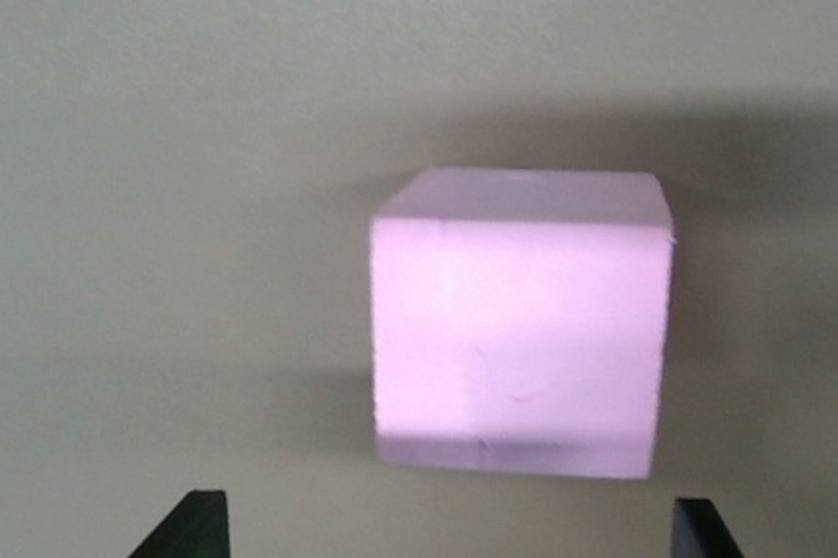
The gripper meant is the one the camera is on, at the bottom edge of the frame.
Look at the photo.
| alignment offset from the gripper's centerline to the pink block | Right 1.5 cm / up 5.6 cm. |
